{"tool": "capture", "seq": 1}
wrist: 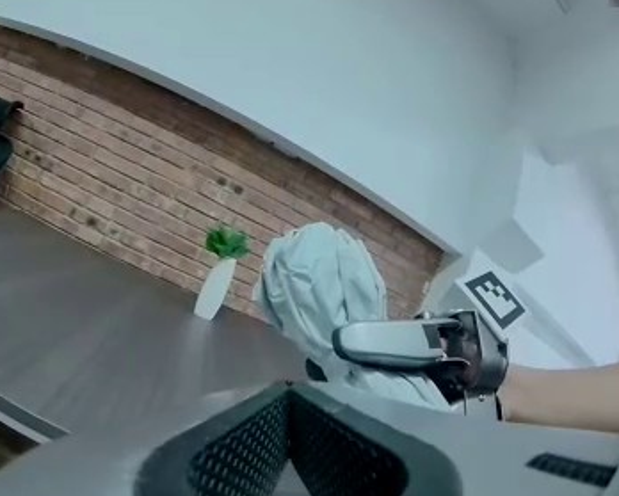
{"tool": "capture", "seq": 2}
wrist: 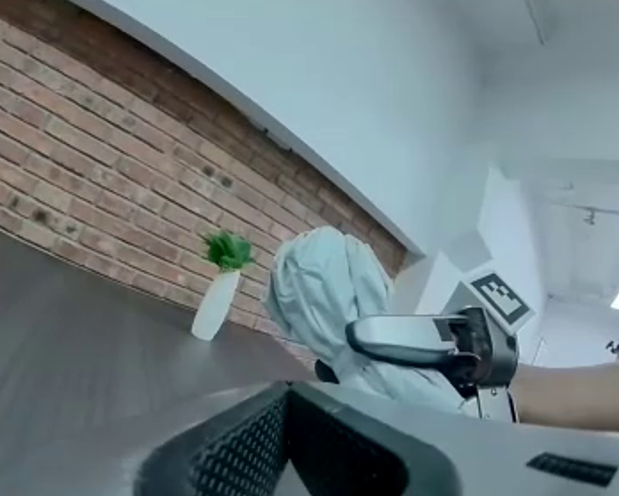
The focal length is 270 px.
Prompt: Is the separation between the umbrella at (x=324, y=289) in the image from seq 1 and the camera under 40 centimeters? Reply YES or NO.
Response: YES

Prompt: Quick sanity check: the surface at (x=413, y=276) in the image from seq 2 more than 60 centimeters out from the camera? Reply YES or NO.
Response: YES

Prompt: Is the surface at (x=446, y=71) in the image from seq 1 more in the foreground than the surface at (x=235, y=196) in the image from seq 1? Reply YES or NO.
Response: NO

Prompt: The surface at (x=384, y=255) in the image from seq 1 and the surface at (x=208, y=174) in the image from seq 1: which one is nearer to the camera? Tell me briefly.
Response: the surface at (x=208, y=174) in the image from seq 1

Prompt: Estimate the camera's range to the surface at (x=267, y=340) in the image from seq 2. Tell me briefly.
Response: Looks like 95.5 centimeters.

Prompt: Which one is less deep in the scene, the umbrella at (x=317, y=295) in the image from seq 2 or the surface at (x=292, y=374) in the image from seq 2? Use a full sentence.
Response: The umbrella at (x=317, y=295) in the image from seq 2 is nearer.

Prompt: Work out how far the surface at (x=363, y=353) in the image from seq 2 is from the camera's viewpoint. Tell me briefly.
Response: I'd say 17.1 centimeters.

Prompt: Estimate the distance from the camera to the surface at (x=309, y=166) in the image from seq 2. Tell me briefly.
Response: Roughly 105.5 centimeters from the viewpoint.

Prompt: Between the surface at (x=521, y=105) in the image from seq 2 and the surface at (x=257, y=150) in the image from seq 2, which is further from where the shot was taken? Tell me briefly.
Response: It's the surface at (x=521, y=105) in the image from seq 2.

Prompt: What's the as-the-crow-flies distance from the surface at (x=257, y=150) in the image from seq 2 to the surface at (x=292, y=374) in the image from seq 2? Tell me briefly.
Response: Just about 75.2 centimeters.

